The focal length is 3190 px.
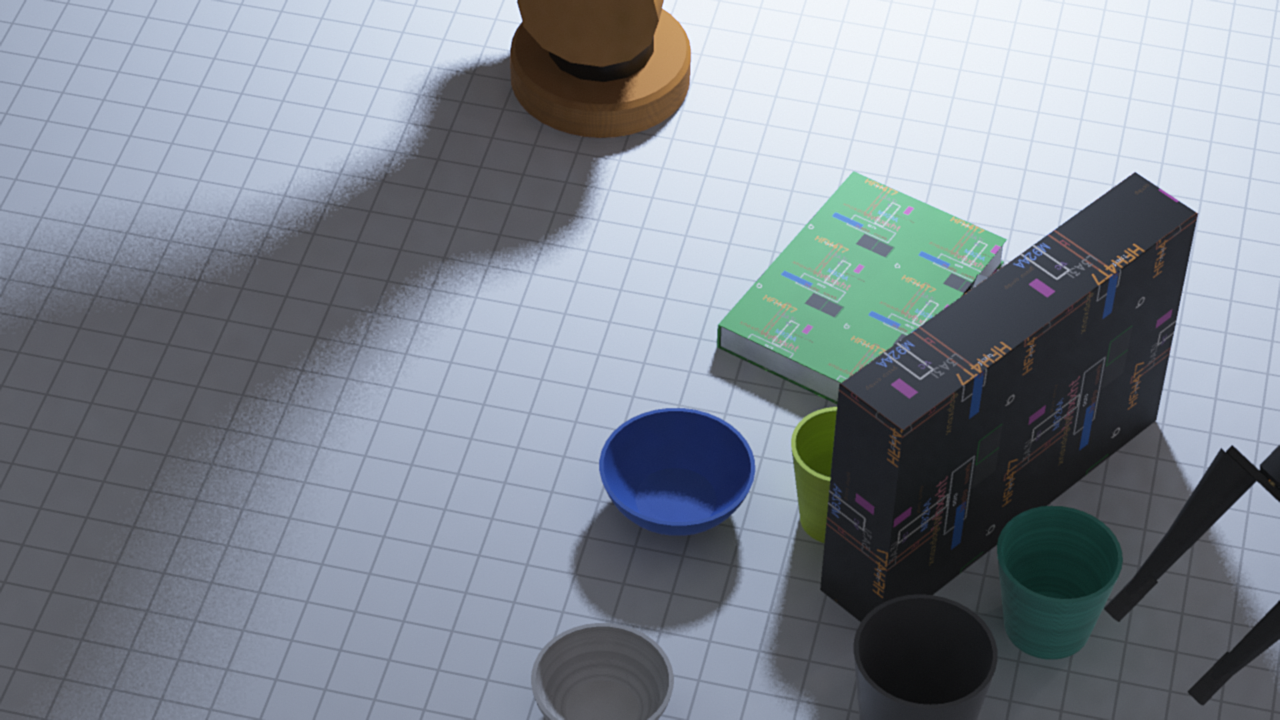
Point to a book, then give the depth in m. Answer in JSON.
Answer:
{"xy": [855, 285], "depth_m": 2.319}

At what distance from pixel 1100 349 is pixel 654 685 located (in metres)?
0.373

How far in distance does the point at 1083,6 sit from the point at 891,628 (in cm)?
74.5

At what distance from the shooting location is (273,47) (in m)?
2.524

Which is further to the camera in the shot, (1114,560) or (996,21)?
(996,21)

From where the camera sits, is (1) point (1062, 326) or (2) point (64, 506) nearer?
(1) point (1062, 326)

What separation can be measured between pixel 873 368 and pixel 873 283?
315 mm

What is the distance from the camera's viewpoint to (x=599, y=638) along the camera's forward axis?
208.9 centimetres

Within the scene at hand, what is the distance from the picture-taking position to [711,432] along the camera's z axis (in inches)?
87.15

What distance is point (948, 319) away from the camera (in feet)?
6.706

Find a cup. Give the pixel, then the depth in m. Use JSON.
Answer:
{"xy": [1055, 578], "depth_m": 2.144}

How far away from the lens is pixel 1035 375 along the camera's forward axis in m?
2.073

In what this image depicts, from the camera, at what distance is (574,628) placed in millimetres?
2082

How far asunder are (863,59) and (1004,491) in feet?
1.668

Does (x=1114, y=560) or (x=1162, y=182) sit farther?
(x=1162, y=182)

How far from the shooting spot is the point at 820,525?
216.7 cm

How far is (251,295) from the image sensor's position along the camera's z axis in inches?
91.97

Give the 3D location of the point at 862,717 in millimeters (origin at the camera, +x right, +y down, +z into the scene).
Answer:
(140, 225, 2008)

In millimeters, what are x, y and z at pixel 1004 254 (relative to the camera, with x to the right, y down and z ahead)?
(272, -79, 2378)
